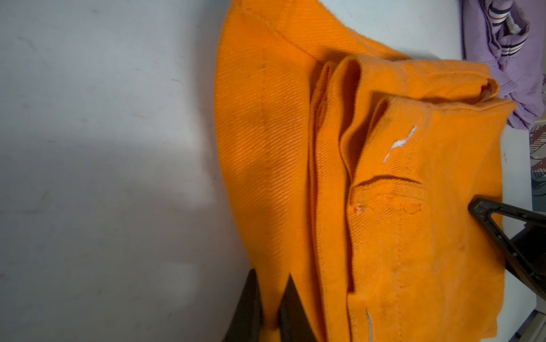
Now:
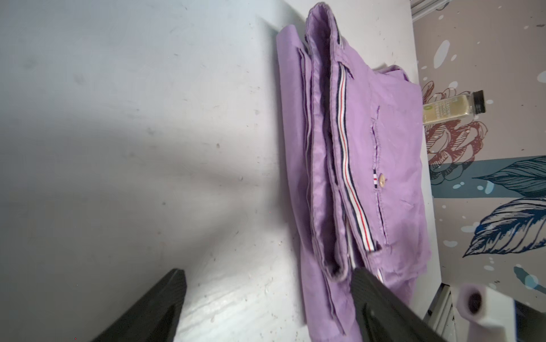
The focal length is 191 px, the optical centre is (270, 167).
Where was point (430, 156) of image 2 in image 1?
[532, 161]
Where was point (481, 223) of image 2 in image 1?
out of view
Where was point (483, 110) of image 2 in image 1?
out of view
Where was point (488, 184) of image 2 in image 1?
out of view
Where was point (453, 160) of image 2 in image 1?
out of view
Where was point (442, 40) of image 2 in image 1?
out of view
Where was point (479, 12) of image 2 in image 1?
out of view
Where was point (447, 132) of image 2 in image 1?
out of view
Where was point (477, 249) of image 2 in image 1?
out of view
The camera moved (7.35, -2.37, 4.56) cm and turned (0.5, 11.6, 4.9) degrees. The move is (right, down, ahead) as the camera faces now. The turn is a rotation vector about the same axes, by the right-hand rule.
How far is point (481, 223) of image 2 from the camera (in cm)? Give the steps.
Same point in image 1: out of view, so can't triangulate
Depth by eye ≈ 45.7 cm
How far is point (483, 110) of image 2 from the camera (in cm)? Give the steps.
Same point in image 1: out of view, so can't triangulate
Depth by eye ≈ 37.0 cm
